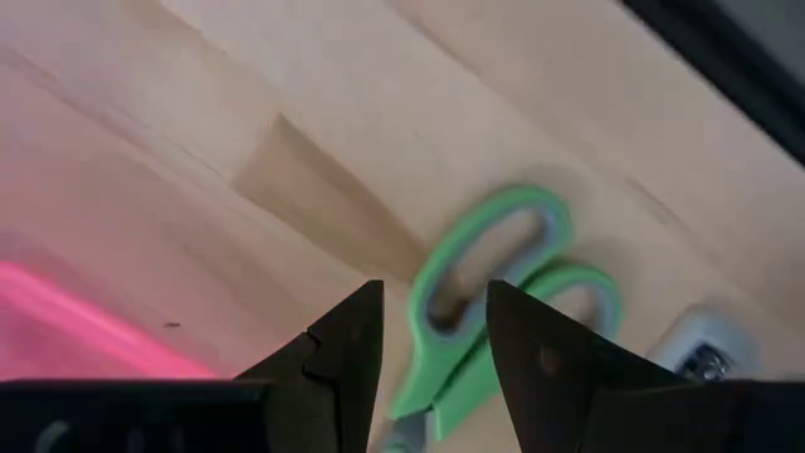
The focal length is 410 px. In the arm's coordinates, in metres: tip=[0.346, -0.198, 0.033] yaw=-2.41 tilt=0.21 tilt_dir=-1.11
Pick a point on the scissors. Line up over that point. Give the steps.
Scissors: at (450, 383)
Where the gripper would land: (423, 258)
Offset right in the image ≈ 0.011 m
Offset up in the image ≈ -0.055 m
Image right, in the arm's axes = (cos(yaw), sin(yaw)) = (cos(-2.41), sin(-2.41)) = (-0.744, -0.668)
Image up, in the arm's axes = (-sin(yaw), cos(yaw)) = (0.668, -0.744)
Move = offset right · image right + offset up · image up = 0.011 · (-0.744, -0.668) + (-0.055) · (0.668, -0.744) = (-0.045, 0.034) m
New position = tip + move = (0.346, -0.198) + (-0.045, 0.034) = (0.301, -0.164) m
Distance to move = √((-0.045)² + 0.034²) = 0.056 m
Lined up to begin with (within 0.02 m)? 0.056 ≥ 0.02, so no
